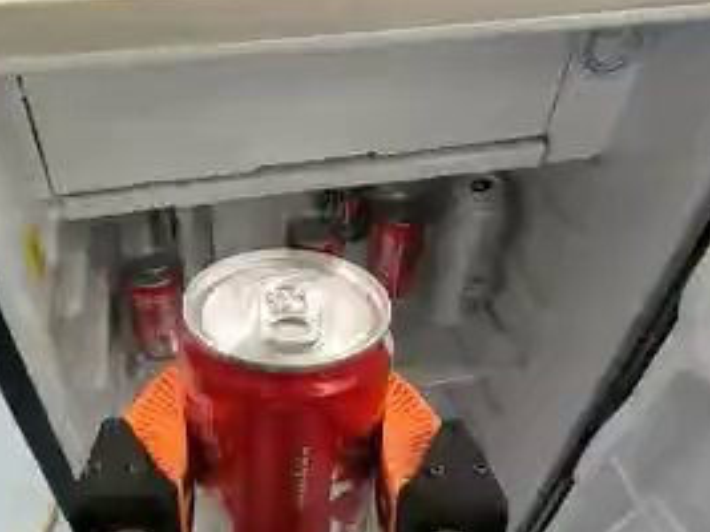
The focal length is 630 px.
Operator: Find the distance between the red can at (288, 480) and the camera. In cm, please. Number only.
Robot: 17
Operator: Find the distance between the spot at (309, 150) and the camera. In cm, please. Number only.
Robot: 41
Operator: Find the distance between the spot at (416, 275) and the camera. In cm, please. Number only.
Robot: 69
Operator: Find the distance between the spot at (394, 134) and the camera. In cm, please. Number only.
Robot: 42
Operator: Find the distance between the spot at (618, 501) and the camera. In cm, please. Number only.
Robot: 44
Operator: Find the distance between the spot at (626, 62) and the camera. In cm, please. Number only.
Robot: 44
